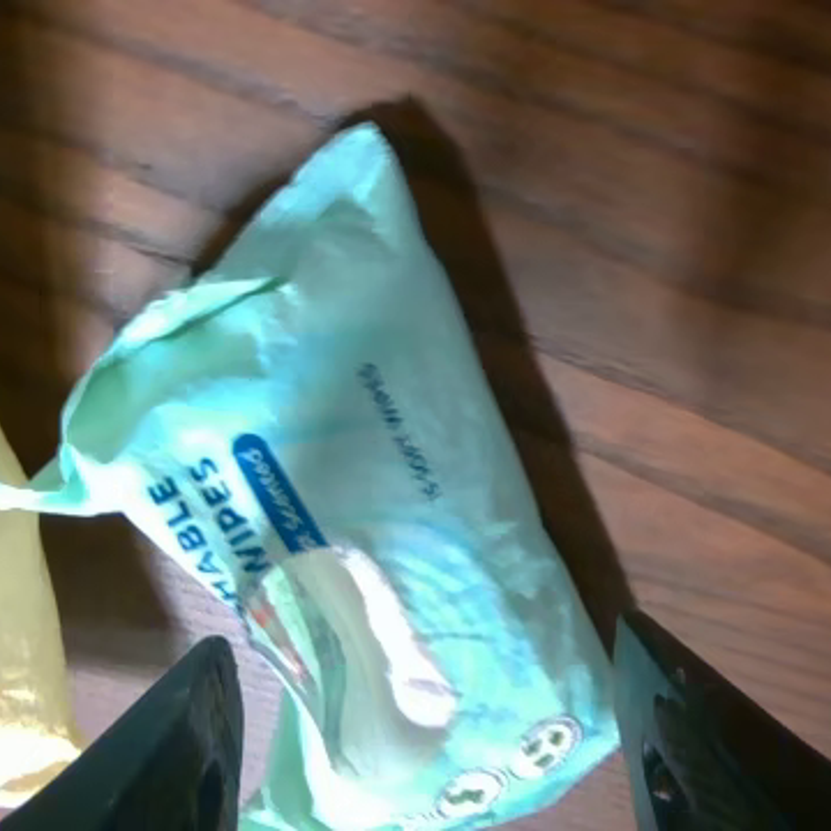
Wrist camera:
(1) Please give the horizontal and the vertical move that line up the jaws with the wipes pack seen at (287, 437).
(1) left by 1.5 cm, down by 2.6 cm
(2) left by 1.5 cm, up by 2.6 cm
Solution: 2
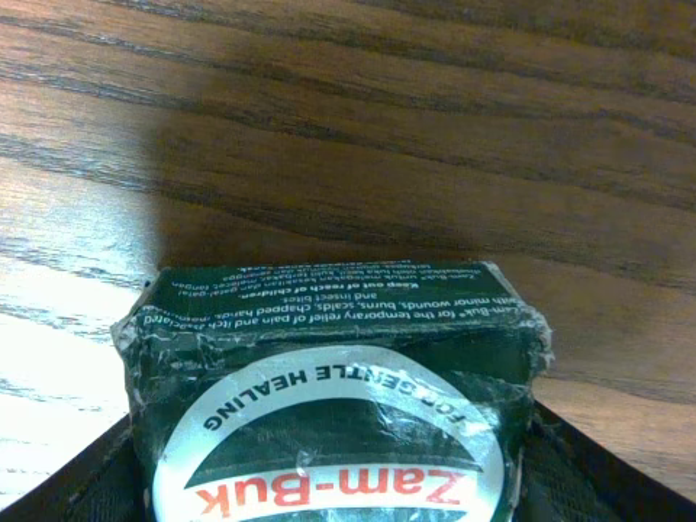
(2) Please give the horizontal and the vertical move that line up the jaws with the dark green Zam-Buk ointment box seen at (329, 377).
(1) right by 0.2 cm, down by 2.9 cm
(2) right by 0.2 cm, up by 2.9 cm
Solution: 2
